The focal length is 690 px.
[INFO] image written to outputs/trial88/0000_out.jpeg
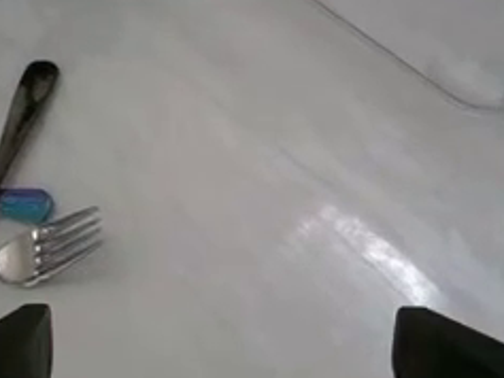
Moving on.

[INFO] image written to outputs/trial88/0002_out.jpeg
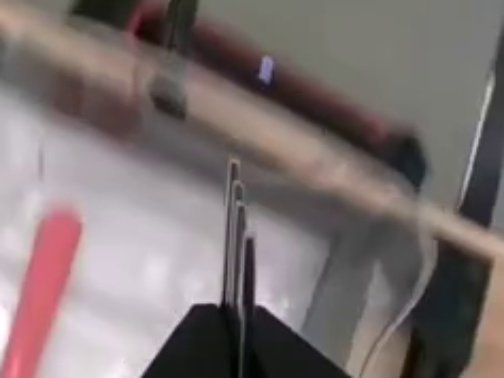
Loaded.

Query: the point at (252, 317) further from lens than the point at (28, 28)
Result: no
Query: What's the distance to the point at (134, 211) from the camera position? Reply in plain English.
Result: 32.8 cm, roughly.
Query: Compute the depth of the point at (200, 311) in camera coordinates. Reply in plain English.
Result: Roughly 10.2 cm from the viewpoint.
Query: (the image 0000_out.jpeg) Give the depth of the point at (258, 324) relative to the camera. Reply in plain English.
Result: It's roughly 29.7 cm from the lens.
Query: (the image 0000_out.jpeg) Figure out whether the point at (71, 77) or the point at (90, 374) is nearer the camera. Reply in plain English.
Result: It's the point at (90, 374).
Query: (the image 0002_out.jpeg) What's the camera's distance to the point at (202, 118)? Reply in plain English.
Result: I'd estimate 32.5 cm.
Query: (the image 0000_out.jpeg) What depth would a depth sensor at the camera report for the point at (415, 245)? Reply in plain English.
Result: It's 29.9 cm away.
